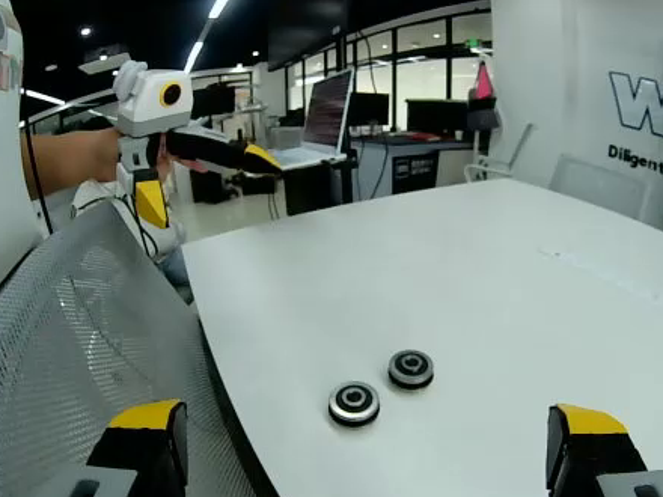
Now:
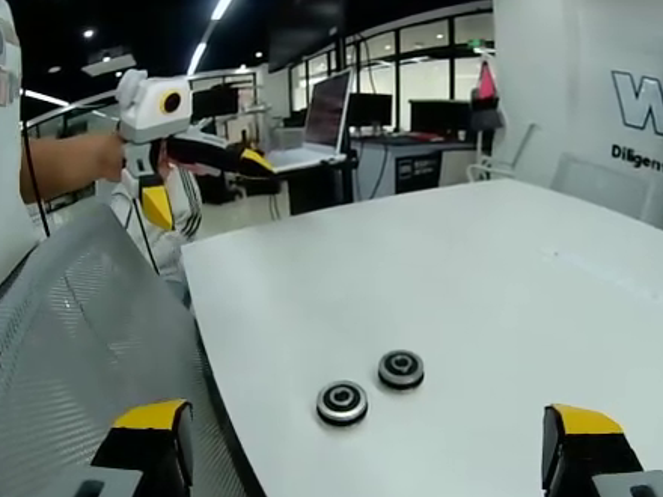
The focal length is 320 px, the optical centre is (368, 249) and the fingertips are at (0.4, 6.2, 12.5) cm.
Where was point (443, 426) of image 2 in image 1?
[454, 426]
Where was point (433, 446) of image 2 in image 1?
[444, 446]
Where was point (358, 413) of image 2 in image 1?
[370, 414]
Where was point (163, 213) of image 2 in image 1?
[157, 210]
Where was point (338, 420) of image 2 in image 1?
[350, 421]
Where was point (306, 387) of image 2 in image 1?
[316, 388]
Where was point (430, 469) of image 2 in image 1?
[442, 468]
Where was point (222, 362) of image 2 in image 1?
[227, 362]
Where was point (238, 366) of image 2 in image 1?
[244, 367]
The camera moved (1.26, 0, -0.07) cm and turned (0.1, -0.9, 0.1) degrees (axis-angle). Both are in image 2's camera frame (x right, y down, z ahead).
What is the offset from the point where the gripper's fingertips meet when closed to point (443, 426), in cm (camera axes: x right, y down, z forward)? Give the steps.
Same point in image 1: (454, 426)
Lens distortion: too large to triangulate
Depth by eye ≈ 23.3 cm
Right of the camera ≈ 6.3 cm
Down from the camera ≈ 14.9 cm
From the fingertips = (right, down, depth) − fingertips = (6.3, 14.9, 23.3) − (0.4, 6.2, 12.5) = (5.9, 8.7, 10.8) cm
Is that point where the fingertips would close? no
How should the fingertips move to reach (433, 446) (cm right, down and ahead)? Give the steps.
Same point in image 1: (444, 446)
Lens distortion: too large to triangulate
Depth by eye ≈ 21.6 cm
Right of the camera ≈ 5.1 cm
Down from the camera ≈ 15.7 cm
From the fingertips = (right, down, depth) − fingertips = (5.1, 15.7, 21.6) − (0.4, 6.2, 12.5) = (4.7, 9.5, 9.1) cm
Is that point where the fingertips would close? no
